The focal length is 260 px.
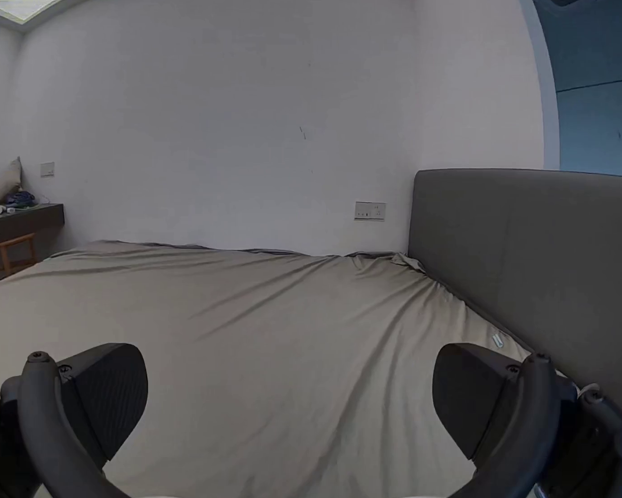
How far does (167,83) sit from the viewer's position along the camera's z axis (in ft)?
3.538

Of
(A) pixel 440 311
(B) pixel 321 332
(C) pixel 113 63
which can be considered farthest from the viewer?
(C) pixel 113 63

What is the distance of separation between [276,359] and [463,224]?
2.793 feet

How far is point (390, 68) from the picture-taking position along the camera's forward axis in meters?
1.173

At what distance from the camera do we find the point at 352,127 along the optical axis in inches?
49.50

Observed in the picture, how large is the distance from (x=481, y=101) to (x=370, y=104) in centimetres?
61.2

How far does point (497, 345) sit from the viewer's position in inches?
23.50

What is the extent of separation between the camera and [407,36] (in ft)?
3.651

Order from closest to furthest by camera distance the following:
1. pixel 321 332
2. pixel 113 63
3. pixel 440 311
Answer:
pixel 321 332 → pixel 440 311 → pixel 113 63

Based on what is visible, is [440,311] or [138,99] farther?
[138,99]

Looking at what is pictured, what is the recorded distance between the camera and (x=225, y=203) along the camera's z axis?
1308 millimetres

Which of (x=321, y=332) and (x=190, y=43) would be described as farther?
(x=190, y=43)

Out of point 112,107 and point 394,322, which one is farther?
point 112,107

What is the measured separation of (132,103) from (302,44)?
1047 millimetres

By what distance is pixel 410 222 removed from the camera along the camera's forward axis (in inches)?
56.35

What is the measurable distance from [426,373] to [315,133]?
3.873ft

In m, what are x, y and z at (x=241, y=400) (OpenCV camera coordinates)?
(-0.127, 0.298, 0.432)

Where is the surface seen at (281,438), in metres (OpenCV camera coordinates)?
(-0.043, 0.323, 0.359)

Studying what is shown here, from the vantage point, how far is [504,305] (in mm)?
665

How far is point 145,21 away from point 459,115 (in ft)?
6.207

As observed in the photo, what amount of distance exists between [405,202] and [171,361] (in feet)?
4.437

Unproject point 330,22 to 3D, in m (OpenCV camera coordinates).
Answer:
(0.144, -1.267, 1.067)

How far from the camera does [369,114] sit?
1.244m
